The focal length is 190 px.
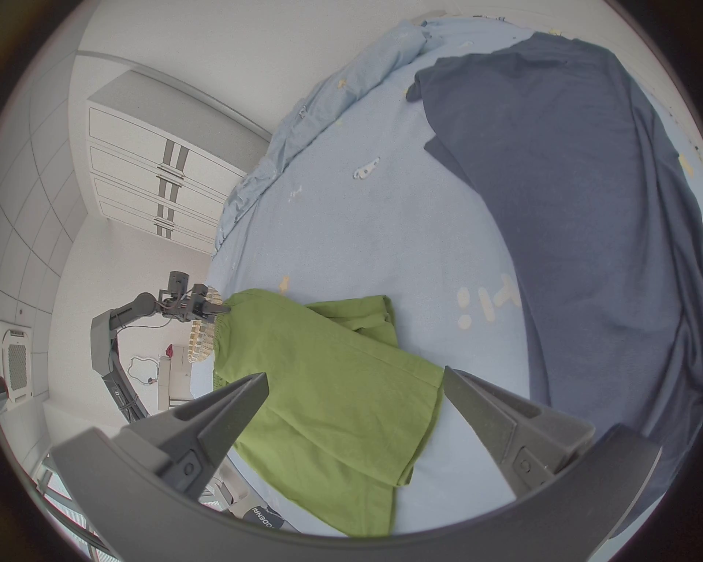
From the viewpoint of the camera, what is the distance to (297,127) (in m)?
0.502

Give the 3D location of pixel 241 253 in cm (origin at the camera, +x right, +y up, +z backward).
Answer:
(-37.8, 9.9, -59.9)

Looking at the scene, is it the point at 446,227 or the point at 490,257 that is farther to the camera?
the point at 446,227

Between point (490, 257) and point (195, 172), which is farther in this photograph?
point (195, 172)

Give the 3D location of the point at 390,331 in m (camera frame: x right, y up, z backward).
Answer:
(0.035, -0.044, -0.163)

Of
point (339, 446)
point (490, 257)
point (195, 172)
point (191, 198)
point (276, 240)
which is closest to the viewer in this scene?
point (490, 257)

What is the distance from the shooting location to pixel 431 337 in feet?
0.473

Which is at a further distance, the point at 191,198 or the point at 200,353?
the point at 191,198

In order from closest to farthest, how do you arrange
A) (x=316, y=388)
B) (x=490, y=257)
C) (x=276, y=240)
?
(x=490, y=257), (x=316, y=388), (x=276, y=240)

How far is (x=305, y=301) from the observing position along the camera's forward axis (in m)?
0.271

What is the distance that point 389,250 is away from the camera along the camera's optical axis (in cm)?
19.9

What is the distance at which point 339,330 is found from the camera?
19.7 cm

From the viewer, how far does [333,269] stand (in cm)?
25.0

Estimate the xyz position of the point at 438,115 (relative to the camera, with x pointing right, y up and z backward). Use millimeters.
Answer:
(119, 224, -190)

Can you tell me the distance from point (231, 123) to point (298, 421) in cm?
192.2

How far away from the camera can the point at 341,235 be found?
26.0 centimetres

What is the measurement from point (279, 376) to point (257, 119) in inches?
73.12

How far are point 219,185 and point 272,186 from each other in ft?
3.420

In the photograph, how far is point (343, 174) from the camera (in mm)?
307

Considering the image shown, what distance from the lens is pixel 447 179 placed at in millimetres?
173

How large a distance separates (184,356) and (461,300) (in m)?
3.572

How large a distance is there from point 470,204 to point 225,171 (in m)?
1.574

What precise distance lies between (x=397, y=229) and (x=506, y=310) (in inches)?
5.21
